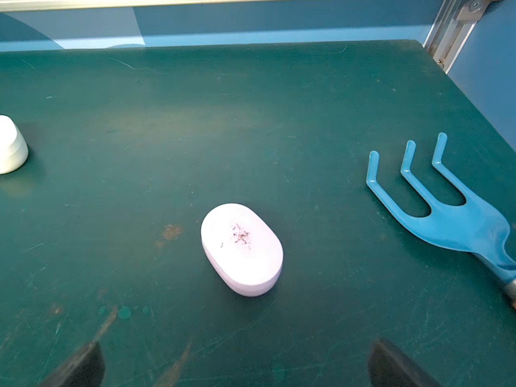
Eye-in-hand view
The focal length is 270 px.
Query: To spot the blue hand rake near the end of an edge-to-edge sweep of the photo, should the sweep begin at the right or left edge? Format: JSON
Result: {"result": "left"}
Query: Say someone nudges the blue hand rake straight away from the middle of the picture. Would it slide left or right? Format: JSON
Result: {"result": "right"}
